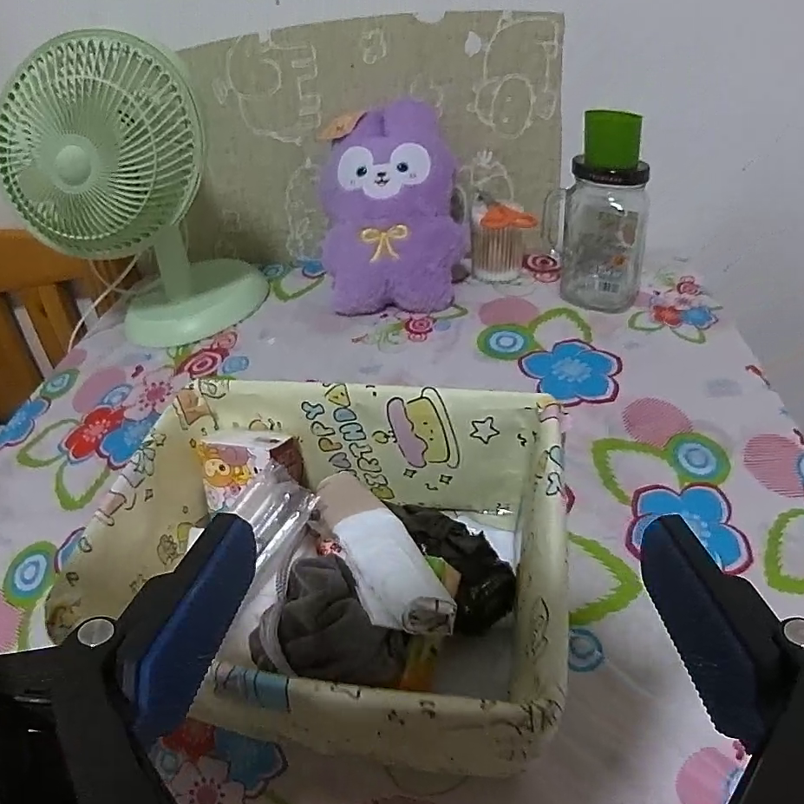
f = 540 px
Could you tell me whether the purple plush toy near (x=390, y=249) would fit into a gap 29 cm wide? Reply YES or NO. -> YES
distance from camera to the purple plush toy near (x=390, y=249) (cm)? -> Roughly 48.0 cm.
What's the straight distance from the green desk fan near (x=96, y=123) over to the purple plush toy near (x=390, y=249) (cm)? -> My estimate is 28.8 cm.
